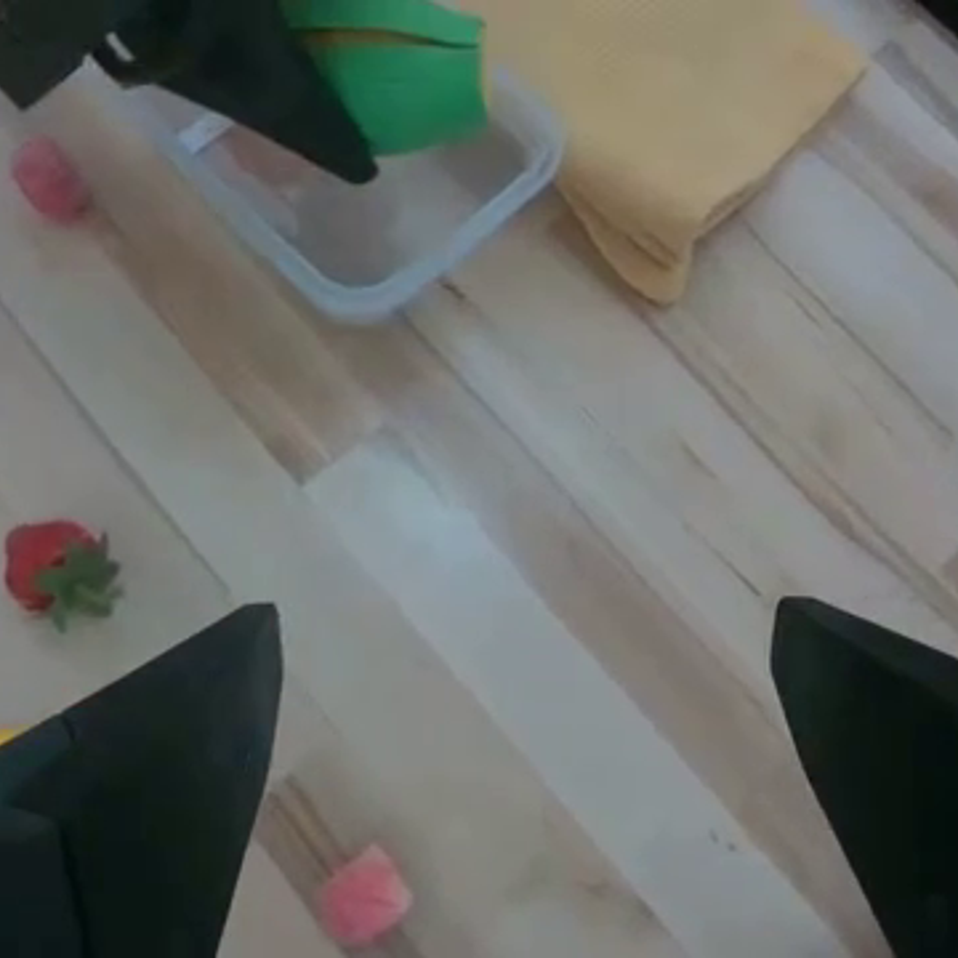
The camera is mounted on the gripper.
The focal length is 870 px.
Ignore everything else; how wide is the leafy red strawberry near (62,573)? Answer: 3.7 cm
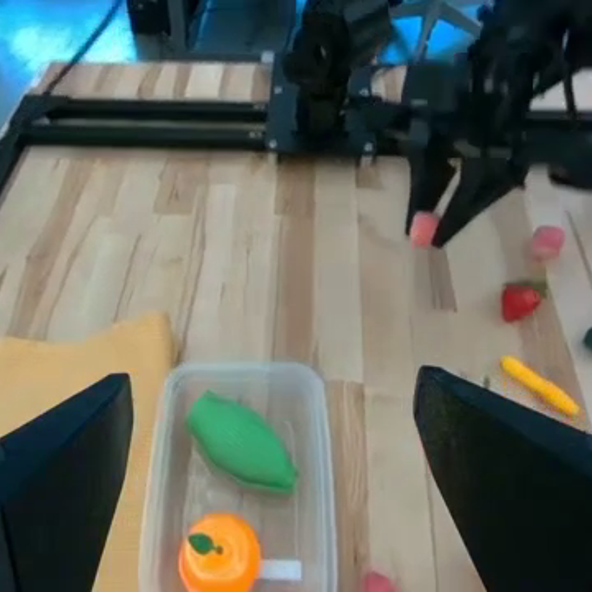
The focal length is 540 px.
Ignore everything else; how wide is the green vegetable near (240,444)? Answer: 4.6 cm
